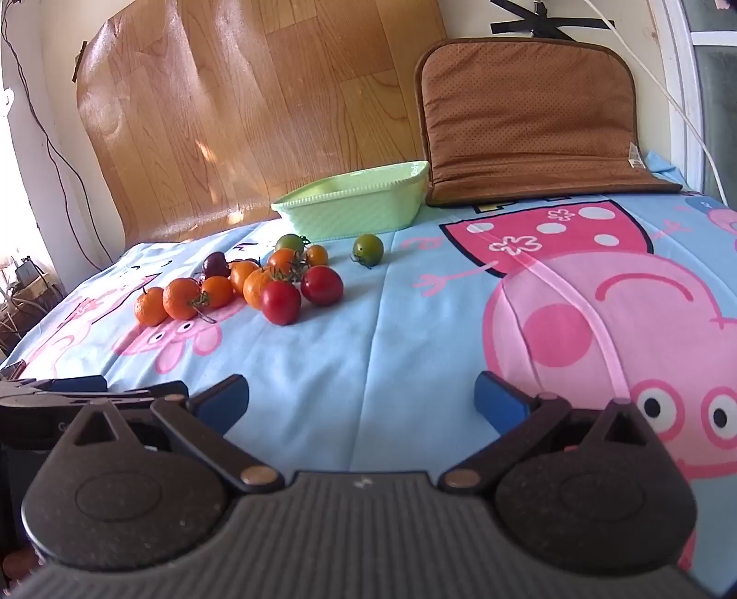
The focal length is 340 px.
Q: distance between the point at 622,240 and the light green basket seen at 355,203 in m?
Looks like 0.255 meters.
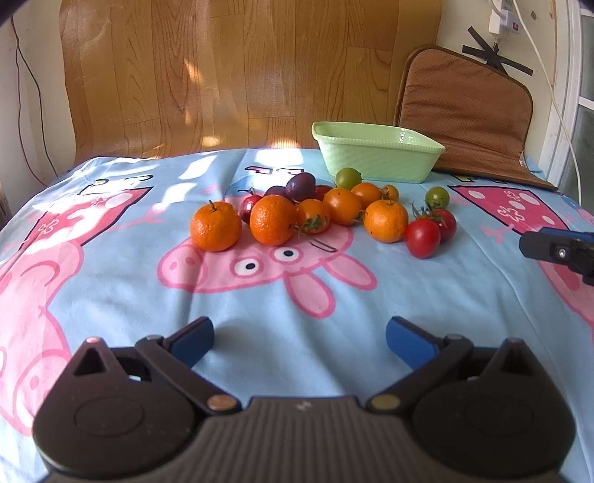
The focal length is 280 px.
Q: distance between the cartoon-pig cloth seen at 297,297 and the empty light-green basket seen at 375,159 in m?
Looks like 0.217 meters.
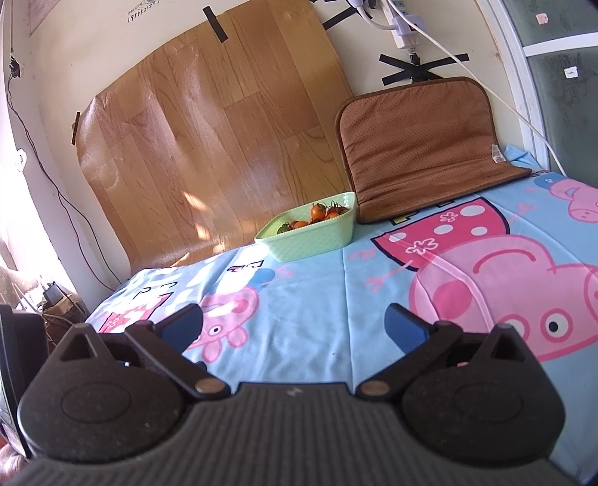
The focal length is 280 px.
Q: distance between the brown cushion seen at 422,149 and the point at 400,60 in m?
Looks like 0.205 meters.
